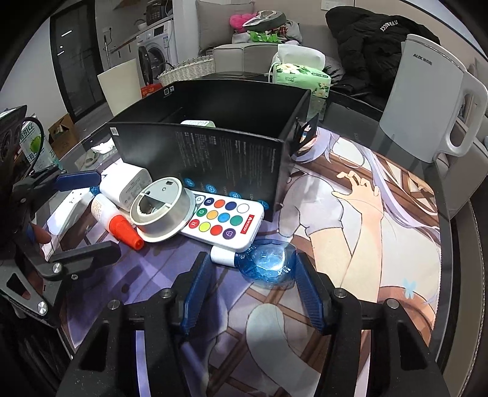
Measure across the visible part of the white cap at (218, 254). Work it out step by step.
True size ≈ 1.6 cm
Edges: (210, 253), (234, 258)
Apparent size = √((234 − 210)² + (258 − 253)²) = 25 px
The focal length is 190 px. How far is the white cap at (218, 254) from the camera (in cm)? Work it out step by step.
Depth = focal length × true size / apparent size = 190 × 1.6 / 25 = 12.2 cm
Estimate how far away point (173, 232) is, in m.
0.122
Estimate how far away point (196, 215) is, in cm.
13.3
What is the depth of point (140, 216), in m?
0.120
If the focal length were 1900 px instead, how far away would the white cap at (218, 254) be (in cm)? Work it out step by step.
Depth = focal length × true size / apparent size = 1900 × 1.6 / 25 = 121.6 cm
